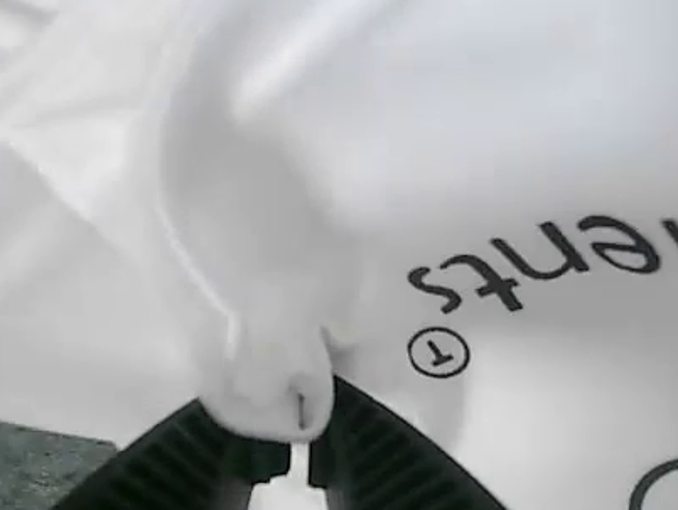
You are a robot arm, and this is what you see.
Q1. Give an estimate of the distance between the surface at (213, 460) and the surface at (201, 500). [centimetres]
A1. roughly 0.8 centimetres

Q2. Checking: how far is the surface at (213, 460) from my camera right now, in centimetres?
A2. It's about 10.6 centimetres away.

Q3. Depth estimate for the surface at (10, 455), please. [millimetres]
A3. Around 201 millimetres.

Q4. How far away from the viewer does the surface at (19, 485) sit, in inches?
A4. The surface at (19, 485) sits about 8.2 inches away.

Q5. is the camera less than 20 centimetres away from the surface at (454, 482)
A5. Yes.

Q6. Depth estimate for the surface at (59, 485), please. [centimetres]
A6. Close to 20.7 centimetres.

